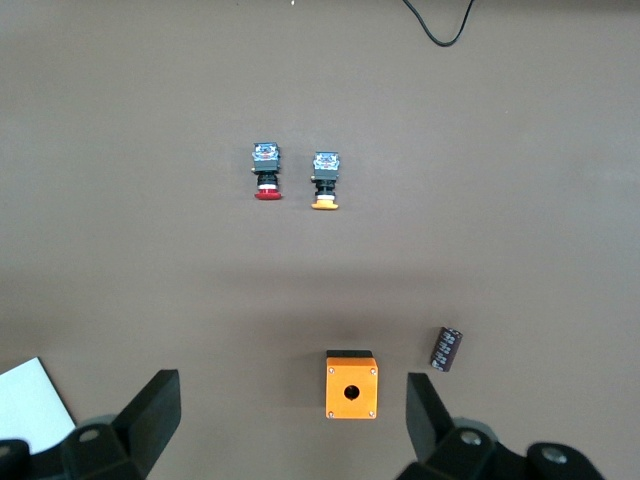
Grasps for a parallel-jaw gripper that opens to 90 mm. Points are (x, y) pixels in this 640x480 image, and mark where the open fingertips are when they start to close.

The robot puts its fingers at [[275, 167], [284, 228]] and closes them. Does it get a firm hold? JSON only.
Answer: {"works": false, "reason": "finger_hits_object"}

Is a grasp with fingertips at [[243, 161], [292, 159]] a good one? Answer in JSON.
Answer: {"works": true}

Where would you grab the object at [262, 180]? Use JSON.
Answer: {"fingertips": [[247, 172], [286, 171]]}

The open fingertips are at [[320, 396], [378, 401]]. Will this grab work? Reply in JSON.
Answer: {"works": true}

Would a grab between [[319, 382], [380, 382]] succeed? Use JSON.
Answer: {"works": true}

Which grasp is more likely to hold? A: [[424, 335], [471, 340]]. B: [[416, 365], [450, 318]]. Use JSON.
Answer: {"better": "A", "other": "slips"}

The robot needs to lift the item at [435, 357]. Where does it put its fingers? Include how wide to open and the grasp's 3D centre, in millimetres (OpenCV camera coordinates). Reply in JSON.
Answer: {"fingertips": [[430, 371], [457, 321]], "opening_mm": 90, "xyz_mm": [188, 162, 596]}

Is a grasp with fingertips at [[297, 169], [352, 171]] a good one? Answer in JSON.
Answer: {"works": true}

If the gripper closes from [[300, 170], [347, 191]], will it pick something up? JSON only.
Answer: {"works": true}

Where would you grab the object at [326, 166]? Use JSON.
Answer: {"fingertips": [[305, 181], [343, 181]]}

